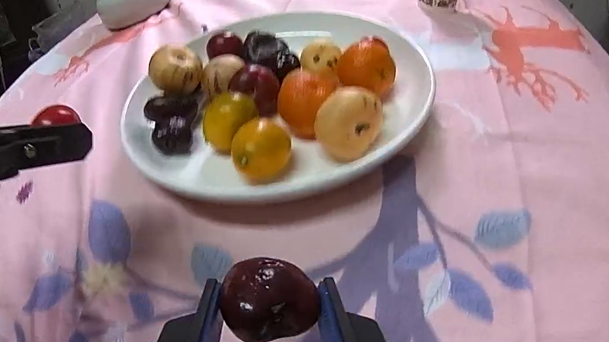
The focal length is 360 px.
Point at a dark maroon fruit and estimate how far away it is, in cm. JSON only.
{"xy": [269, 300], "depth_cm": 10.7}
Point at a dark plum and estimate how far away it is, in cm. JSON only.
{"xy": [172, 135], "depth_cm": 25.4}
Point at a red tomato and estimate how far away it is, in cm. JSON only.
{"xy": [53, 114], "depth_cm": 14.9}
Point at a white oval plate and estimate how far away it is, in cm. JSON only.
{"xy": [205, 175], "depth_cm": 25.0}
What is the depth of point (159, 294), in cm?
20.2
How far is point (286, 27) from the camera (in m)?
0.347
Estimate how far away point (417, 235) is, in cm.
19.4
